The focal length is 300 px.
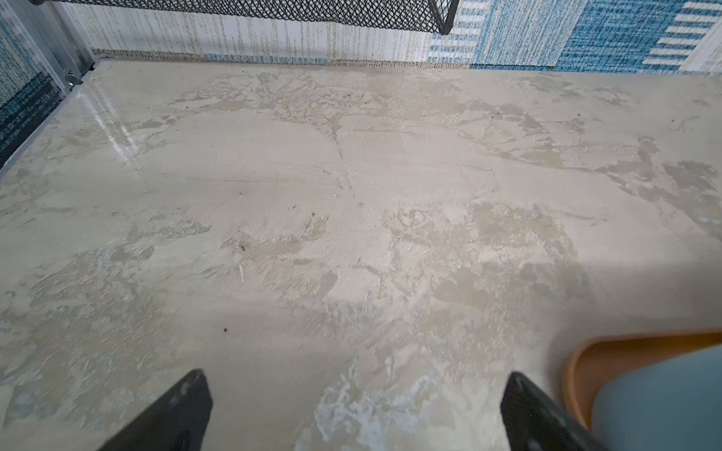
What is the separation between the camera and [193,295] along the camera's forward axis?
18.0 centimetres

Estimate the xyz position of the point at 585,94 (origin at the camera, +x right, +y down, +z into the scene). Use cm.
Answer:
(28.1, -15.4, 36.9)

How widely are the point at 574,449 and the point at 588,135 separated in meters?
0.351

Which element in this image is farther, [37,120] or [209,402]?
[37,120]

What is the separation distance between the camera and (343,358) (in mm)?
166

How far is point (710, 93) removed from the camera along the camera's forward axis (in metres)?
0.399

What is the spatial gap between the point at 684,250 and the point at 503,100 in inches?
8.27

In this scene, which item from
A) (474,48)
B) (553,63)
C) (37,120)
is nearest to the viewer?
(37,120)

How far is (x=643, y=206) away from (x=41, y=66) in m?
0.620

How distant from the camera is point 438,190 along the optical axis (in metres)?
0.249

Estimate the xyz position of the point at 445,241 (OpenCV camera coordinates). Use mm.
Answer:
(62, 10, 219)

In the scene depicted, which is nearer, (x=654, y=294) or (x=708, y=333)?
(x=708, y=333)

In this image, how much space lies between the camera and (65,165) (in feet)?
0.758

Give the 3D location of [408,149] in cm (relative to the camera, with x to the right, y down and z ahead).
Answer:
(4.3, -6.7, 27.7)

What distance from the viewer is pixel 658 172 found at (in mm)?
289

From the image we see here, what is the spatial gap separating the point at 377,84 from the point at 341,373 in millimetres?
292

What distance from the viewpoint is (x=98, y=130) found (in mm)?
258

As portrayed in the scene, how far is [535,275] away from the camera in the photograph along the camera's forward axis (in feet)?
0.684

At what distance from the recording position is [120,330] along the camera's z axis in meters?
0.164

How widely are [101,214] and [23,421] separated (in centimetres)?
11.9

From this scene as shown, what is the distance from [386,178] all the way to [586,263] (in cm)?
16.2

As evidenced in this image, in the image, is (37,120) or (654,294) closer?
(654,294)

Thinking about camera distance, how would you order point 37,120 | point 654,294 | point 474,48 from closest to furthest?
point 654,294 → point 37,120 → point 474,48
